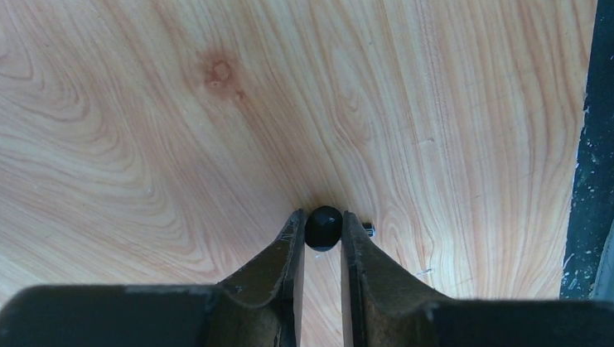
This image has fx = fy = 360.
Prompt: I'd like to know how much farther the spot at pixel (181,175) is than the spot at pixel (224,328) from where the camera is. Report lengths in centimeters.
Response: 9.9 cm

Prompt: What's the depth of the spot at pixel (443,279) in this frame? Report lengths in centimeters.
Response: 19.0 cm

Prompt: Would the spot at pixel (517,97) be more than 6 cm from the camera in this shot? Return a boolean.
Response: true

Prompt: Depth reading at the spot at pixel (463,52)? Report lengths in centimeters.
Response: 11.1 cm

